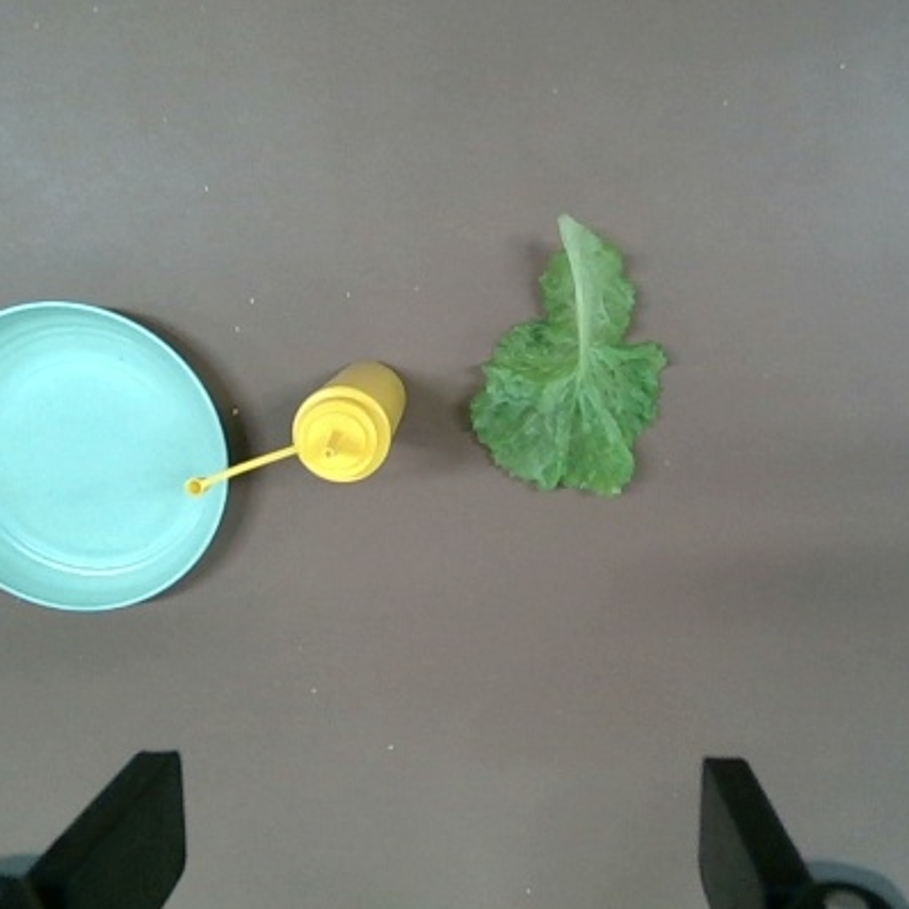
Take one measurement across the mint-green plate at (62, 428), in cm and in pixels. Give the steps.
Physical span ≈ 19.6 cm
Opposite edges: (68, 304), (68, 608)
Apparent span = 608 - 304 = 304 px
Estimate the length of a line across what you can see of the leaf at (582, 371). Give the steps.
Physical span ≈ 14.0 cm
Opposite edges: (525, 481), (629, 283)
Apparent span = √((629 - 525)² + (481 - 283)²) = 224 px
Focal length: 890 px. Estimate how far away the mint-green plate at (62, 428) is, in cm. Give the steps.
Distance from the camera = focal length × physical span / apparent span = 890 × 19.6 / 304 = 57.4 cm
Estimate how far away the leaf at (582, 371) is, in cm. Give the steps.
Distance from the camera = focal length × physical span / apparent span = 890 × 14.0 / 224 = 55.6 cm
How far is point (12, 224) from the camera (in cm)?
54.5
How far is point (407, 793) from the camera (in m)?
0.626
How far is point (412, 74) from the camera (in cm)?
52.7
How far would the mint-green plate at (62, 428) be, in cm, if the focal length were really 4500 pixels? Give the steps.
Distance from the camera = focal length × physical span / apparent span = 4500 × 19.6 / 304 = 290.1 cm
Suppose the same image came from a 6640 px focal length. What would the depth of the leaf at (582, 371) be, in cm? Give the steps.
Distance from the camera = focal length × physical span / apparent span = 6640 × 14.0 / 224 = 415.0 cm
